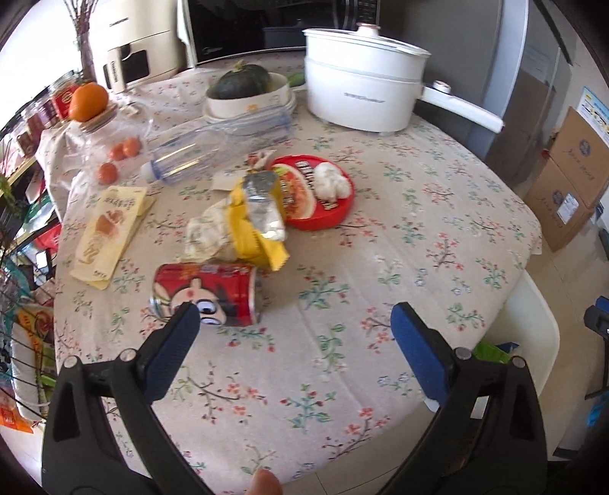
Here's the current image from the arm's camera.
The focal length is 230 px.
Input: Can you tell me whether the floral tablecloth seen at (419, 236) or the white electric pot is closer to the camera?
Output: the floral tablecloth
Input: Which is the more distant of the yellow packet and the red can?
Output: the yellow packet
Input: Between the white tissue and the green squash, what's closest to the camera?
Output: the white tissue
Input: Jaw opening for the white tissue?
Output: roughly 1.5 in
